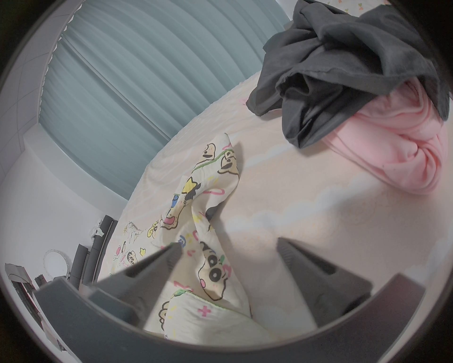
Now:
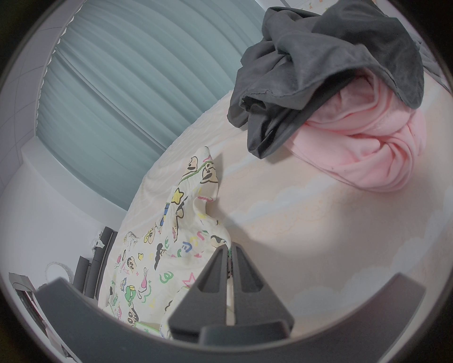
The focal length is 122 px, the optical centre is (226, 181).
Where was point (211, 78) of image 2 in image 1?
[221, 69]
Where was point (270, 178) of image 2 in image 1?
[307, 173]
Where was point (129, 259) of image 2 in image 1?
[130, 254]
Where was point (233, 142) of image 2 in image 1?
[254, 132]
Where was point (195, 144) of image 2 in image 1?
[205, 133]
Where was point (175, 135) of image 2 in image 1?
[180, 126]
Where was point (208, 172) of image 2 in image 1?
[228, 161]
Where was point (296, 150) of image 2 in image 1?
[339, 144]
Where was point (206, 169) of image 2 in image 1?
[226, 158]
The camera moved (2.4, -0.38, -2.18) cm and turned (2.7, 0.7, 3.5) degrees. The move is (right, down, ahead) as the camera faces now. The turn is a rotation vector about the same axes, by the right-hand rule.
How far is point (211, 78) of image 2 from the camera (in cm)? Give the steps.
Same point in image 1: (221, 69)
Lens distortion: too large to triangulate
Depth: about 88.0 cm
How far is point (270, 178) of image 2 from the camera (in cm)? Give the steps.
Same point in image 1: (307, 173)
Lens distortion: too large to triangulate
Depth: about 11.5 cm
